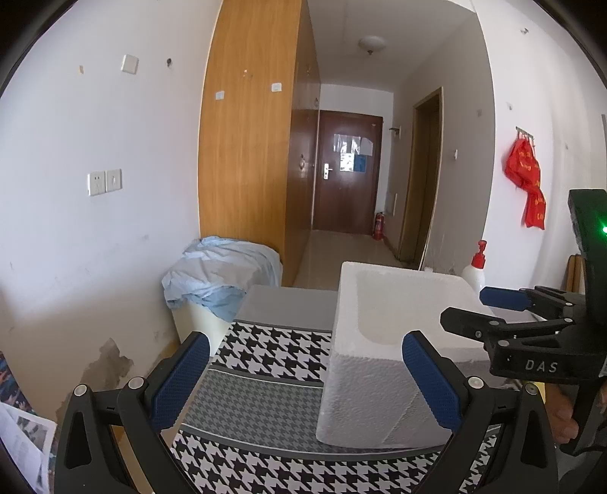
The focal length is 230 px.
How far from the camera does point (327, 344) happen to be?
387mm

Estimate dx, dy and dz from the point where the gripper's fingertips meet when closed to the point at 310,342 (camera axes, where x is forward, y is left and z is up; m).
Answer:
(0.260, -0.009, -0.101)

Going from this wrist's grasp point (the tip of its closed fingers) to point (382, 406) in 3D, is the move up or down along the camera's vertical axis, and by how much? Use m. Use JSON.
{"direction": "down", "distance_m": 0.091}

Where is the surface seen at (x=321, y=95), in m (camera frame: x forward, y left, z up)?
(3.082, -0.272, 2.735)

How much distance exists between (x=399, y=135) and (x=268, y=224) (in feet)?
8.750

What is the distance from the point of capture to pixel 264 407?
0.859 feet

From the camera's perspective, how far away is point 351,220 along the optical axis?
3.840m

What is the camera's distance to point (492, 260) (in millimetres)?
1214

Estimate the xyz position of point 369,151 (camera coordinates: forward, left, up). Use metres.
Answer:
(3.375, -1.045, 1.818)

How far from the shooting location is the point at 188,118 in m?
1.042

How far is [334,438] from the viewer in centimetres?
20.3

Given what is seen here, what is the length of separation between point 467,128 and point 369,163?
2324 mm

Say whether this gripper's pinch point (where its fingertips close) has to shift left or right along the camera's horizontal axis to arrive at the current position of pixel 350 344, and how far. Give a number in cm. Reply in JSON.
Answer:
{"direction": "right", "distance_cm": 3.3}

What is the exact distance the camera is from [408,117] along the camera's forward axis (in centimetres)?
241.2

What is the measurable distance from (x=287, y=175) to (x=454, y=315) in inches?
51.26

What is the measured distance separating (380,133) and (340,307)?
3906 millimetres

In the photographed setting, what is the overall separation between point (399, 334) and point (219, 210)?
1361 millimetres

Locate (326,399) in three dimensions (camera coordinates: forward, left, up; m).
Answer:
(0.179, -0.019, -0.118)

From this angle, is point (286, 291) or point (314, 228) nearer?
point (286, 291)

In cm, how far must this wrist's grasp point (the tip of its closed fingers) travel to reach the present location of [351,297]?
10.2

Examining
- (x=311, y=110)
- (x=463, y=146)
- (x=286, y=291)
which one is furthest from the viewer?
(x=311, y=110)

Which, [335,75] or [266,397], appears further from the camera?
[335,75]

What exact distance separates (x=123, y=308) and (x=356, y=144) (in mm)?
3702

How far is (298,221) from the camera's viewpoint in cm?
206.1

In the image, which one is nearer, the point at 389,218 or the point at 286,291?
the point at 286,291

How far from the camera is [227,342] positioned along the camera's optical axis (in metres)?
0.373

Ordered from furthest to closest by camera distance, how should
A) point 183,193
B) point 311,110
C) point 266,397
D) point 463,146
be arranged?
1. point 311,110
2. point 463,146
3. point 183,193
4. point 266,397
